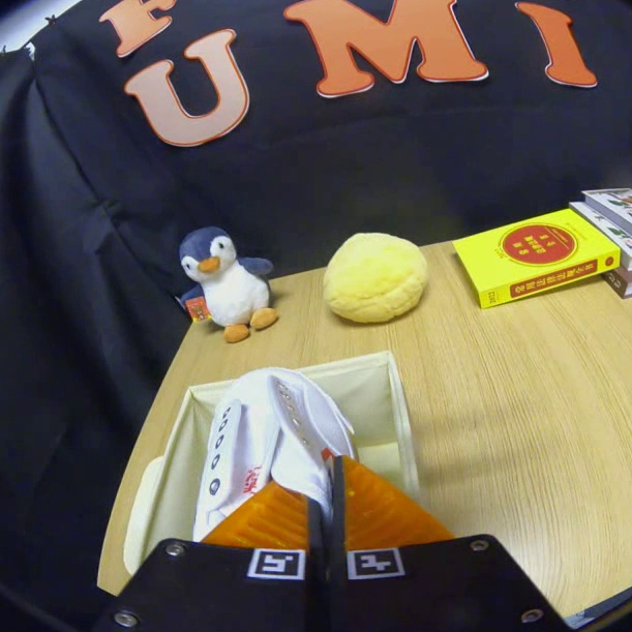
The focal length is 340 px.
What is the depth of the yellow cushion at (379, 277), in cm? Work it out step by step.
Real size ≈ 15.1 cm
Edge pixels: (324, 277), (426, 277)
Size in the image = 426 - 324 = 102 px
Distance = focal length × real size / size in the image = 340 × 15.1 / 102 = 50.3 cm
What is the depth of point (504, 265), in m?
0.470
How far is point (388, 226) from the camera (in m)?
0.717
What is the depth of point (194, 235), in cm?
52.5
